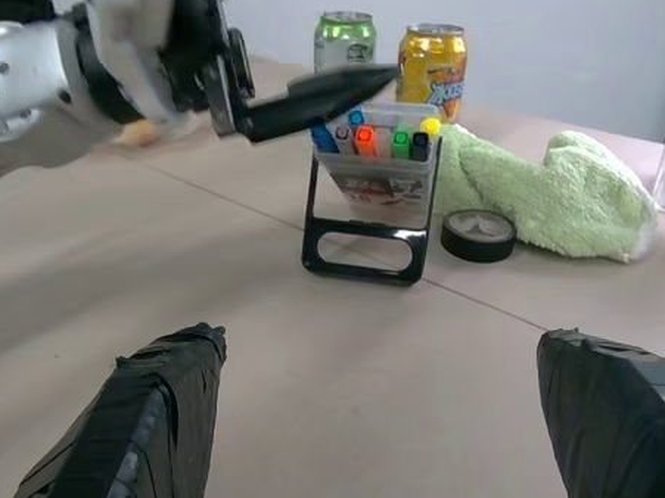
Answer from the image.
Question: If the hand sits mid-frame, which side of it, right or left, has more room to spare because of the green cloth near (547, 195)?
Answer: left

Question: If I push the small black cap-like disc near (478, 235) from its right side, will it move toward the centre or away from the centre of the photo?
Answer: toward the centre

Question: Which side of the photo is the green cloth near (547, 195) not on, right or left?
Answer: left

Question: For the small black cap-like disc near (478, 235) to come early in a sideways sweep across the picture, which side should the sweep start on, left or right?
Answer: right

